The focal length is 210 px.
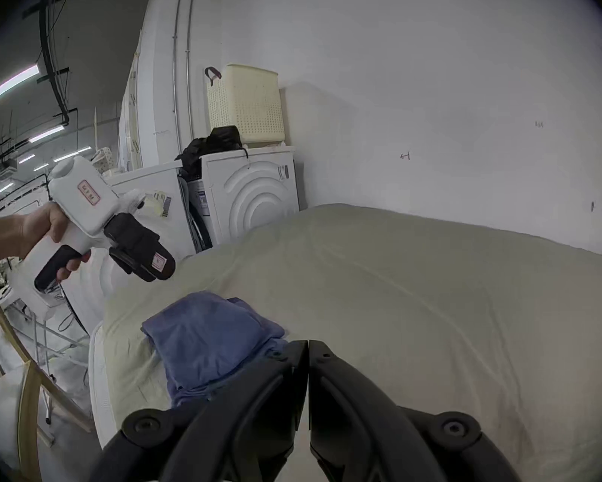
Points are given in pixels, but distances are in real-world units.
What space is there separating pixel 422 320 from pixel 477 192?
0.756m

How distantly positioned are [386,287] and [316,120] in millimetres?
1051

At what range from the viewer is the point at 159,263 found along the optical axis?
22.1cm

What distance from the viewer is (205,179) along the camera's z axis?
0.760m

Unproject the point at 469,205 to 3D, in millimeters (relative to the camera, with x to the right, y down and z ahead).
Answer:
(723, -159, 719)

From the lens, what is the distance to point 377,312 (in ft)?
1.054

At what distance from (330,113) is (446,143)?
61.3 centimetres

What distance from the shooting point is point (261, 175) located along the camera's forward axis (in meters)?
0.978

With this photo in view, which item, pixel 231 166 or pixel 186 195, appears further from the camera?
pixel 231 166

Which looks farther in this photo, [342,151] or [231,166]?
[342,151]

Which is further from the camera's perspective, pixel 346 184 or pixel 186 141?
pixel 186 141

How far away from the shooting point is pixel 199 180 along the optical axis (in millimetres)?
770

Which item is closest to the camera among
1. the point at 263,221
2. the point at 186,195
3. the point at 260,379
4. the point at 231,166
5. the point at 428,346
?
the point at 260,379

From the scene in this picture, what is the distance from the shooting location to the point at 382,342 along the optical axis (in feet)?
0.856

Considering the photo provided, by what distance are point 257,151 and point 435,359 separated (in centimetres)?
99.9

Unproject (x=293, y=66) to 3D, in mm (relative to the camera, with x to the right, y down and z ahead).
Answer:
(-56, -1072, 1027)

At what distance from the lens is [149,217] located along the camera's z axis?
621 mm

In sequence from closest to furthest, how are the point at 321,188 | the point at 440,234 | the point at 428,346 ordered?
the point at 428,346 < the point at 440,234 < the point at 321,188

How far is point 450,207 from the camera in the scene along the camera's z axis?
2.577 feet

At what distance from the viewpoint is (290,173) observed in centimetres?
113.4

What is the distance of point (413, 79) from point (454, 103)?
207 mm

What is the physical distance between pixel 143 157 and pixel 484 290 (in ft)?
8.184

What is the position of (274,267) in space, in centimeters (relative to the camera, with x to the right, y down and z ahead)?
(-6.6, 6.5, 51.6)
